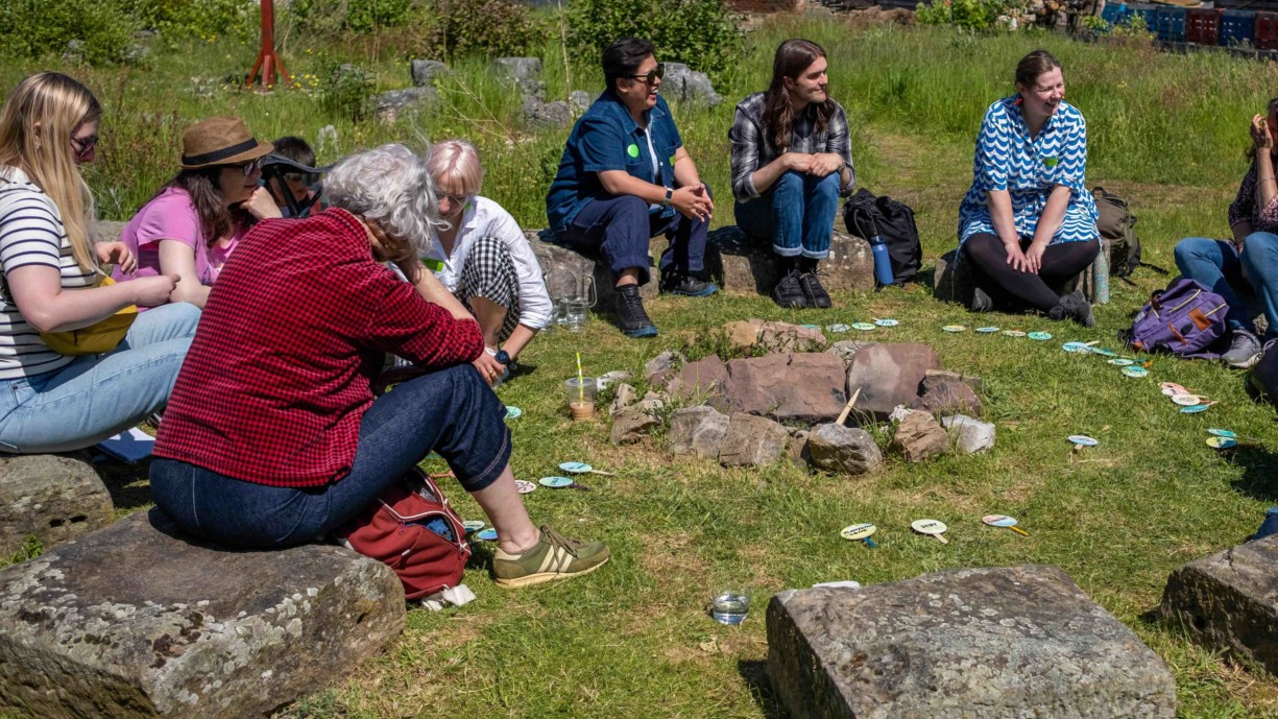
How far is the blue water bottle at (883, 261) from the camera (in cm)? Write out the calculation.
Edges: (877, 235), (885, 287)
Physical size ~ 30.1 cm
Apparent size = sqrt((885 - 877)**2 + (287 - 235)**2) = 53 px
Focal length ~ 1370 px
Depth = focal length * physical size / apparent size = 1370 * 30.1 / 53 = 778.1 cm
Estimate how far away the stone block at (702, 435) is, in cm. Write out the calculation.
Edges: (668, 432), (726, 432)
Physical size ~ 21.9 cm
Apparent size = 726 - 668 = 58 px
Depth = focal length * physical size / apparent size = 1370 * 21.9 / 58 = 517.3 cm
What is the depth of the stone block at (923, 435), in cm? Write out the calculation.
Edges: (891, 441), (949, 441)
Physical size ~ 21.6 cm
Apparent size = 949 - 891 = 58 px
Depth = focal length * physical size / apparent size = 1370 * 21.6 / 58 = 510.2 cm
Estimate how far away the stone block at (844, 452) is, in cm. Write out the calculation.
Edges: (806, 441), (882, 456)
Physical size ~ 28.0 cm
Apparent size = sqrt((882 - 806)**2 + (456 - 441)**2) = 77 px
Depth = focal length * physical size / apparent size = 1370 * 28.0 / 77 = 498.2 cm
